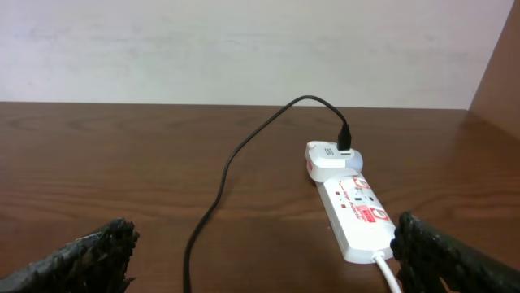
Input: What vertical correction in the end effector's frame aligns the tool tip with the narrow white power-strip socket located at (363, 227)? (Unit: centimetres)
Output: Down 12.4 cm.
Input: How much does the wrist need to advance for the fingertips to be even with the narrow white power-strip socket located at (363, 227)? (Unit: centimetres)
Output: 14.7 cm.
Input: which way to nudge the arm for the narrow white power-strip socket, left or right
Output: Right.
